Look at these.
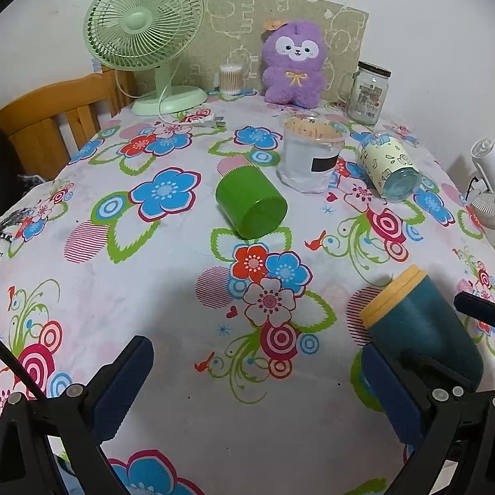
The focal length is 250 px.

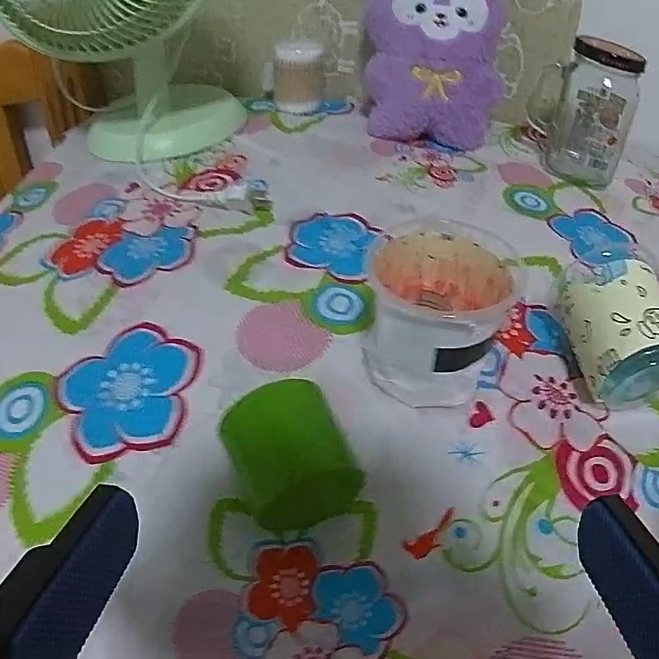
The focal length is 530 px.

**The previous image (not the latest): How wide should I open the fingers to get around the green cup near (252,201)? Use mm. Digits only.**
69

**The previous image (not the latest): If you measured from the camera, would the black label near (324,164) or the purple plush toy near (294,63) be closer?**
black label

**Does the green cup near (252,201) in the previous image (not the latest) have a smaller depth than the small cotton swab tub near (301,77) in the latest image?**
yes

